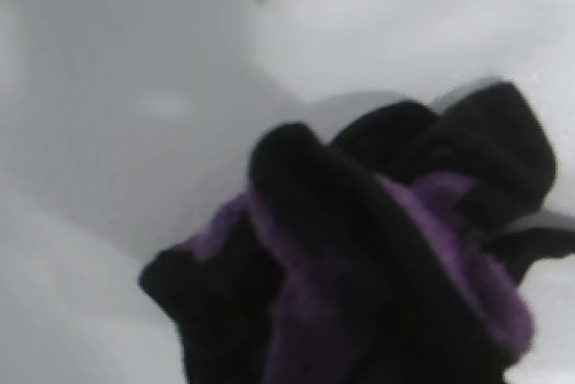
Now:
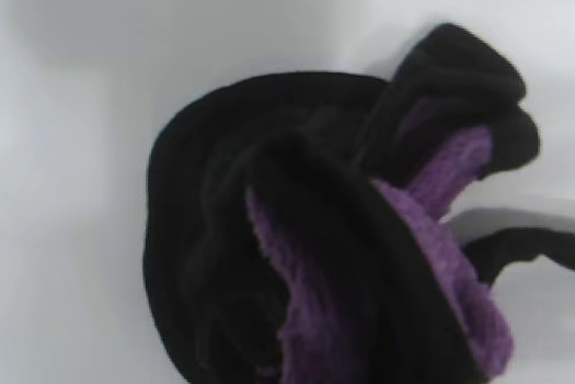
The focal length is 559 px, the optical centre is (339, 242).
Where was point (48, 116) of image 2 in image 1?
out of view
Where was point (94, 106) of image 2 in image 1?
out of view
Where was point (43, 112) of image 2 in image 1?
out of view
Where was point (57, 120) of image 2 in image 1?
out of view
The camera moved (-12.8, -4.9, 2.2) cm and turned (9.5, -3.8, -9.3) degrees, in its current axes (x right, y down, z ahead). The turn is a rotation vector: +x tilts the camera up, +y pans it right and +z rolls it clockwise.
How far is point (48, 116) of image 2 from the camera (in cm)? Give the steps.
Same point in image 1: out of view, so can't triangulate
Depth ~ 15.6 cm
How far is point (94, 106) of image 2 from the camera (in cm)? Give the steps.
Same point in image 1: out of view, so can't triangulate
Depth ~ 15.3 cm
